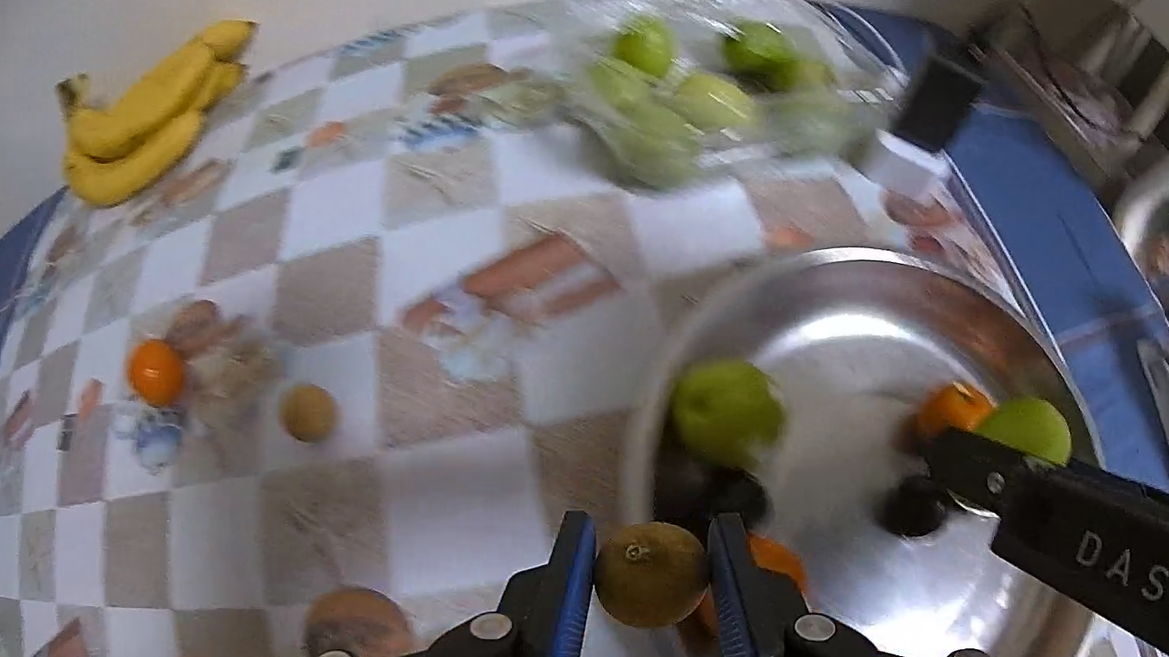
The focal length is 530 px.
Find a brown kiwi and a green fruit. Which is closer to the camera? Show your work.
Brown kiwi: at (652, 568), depth ≈ 10.9 cm
Green fruit: at (724, 408), depth ≈ 17.5 cm
Compare the depths: 10.9 < 17.5
Closer to the camera: brown kiwi
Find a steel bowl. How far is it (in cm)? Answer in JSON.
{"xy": [853, 330], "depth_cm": 23.7}
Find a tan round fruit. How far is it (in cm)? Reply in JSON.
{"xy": [307, 408], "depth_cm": 18.9}
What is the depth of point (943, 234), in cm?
27.8
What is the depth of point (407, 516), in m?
0.194
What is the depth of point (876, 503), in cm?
20.9
